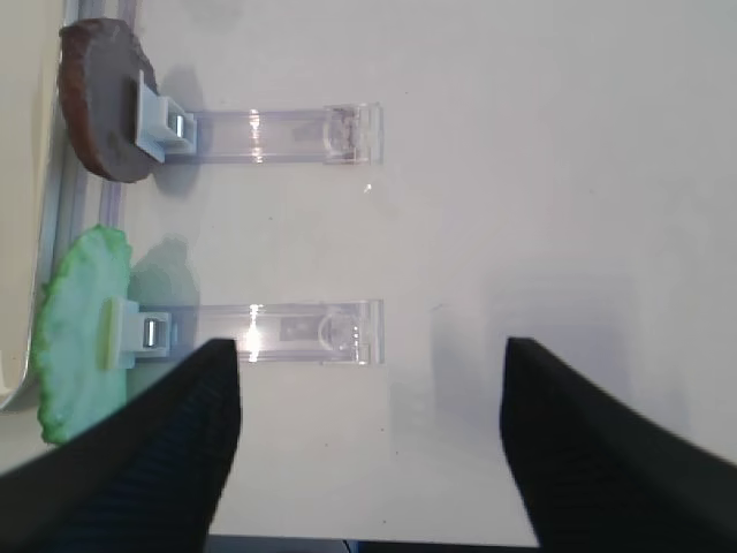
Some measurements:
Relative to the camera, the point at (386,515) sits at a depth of 0.326 m.
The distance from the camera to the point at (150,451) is 0.077 m.
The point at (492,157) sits 0.355 m from the camera.
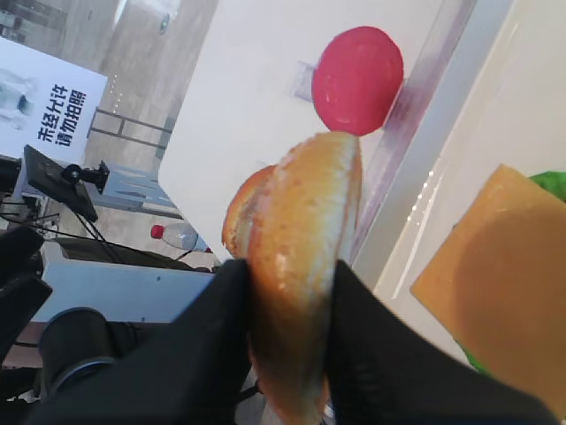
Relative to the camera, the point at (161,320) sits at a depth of 0.950 m.
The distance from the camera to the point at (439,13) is 0.340 m.
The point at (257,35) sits 0.550 m from the camera.
